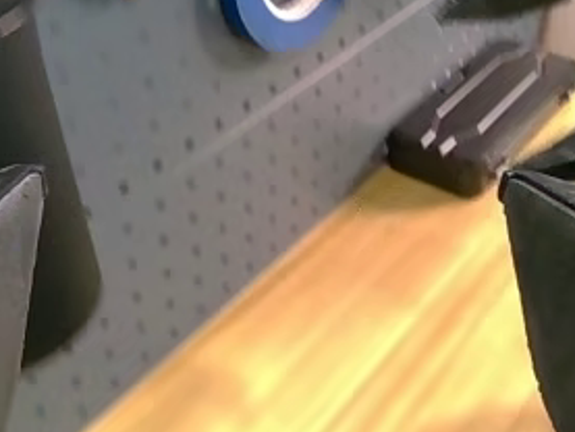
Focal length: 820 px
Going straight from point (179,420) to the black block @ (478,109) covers 35.0 centimeters.
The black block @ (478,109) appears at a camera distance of 66.0 centimeters.
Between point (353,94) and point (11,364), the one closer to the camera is point (11,364).
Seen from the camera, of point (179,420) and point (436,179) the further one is point (436,179).
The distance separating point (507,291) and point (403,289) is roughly 6.6 centimeters.
